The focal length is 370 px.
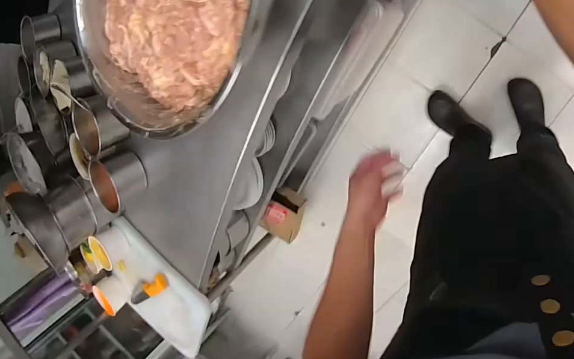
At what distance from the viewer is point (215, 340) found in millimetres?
2645

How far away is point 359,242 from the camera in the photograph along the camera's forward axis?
0.508m

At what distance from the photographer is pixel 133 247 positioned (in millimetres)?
855

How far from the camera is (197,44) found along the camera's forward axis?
1.333ft

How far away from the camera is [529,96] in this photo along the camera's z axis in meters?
0.899

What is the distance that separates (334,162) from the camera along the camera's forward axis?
1498 mm

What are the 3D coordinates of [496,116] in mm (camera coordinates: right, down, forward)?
(691, -203, 1083)

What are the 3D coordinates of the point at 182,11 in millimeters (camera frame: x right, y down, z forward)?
(-134, -190, 402)

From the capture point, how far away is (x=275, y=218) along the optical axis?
133.4 centimetres

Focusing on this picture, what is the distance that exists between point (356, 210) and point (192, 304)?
0.522 metres

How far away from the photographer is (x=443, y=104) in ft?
3.506

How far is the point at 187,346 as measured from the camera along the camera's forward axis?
987 millimetres

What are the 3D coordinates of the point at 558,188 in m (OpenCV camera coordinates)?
(0.470, 0.027, 0.528)
